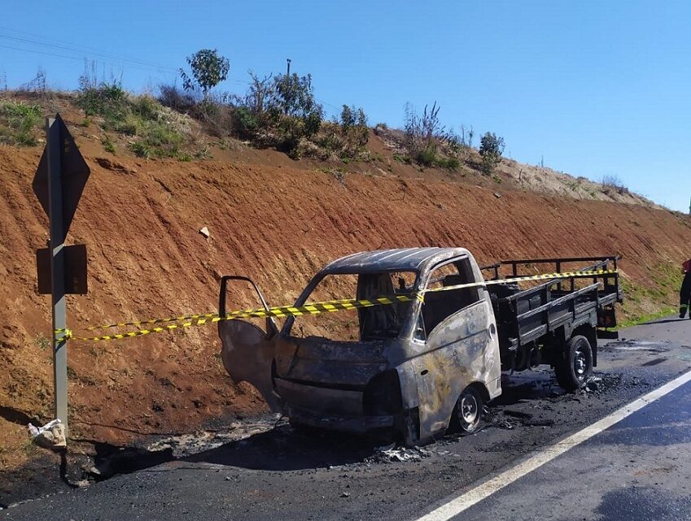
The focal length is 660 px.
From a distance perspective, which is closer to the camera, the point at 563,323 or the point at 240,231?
the point at 563,323

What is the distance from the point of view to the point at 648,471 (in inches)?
223

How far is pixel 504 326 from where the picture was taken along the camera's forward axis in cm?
797

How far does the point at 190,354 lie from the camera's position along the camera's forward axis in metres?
8.93

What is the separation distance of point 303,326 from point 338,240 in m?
3.90

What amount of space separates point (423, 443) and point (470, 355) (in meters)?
1.09

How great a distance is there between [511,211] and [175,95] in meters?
11.5

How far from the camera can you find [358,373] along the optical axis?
6.18m

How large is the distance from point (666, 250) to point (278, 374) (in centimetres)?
2636

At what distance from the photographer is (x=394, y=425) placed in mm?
6141

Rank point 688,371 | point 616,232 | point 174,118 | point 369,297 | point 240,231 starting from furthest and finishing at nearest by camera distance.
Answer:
point 616,232 → point 174,118 → point 240,231 → point 688,371 → point 369,297

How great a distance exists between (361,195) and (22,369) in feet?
34.8

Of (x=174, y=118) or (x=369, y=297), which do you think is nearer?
(x=369, y=297)

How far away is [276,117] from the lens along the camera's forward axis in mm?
18406

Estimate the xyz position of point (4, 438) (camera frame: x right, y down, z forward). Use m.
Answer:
(-3.15, 1.65, 6.12)

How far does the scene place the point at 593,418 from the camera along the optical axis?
7504 millimetres

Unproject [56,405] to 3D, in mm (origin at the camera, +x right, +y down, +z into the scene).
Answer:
(-2771, 1397, 6348)

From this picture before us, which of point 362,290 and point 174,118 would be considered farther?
point 174,118

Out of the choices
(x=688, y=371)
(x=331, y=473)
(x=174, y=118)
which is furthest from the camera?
(x=174, y=118)

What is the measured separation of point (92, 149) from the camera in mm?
12469

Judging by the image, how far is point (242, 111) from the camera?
17781 mm

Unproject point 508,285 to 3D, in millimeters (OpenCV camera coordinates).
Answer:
(2382, 369, 9688)

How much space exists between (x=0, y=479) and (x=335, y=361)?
305 centimetres
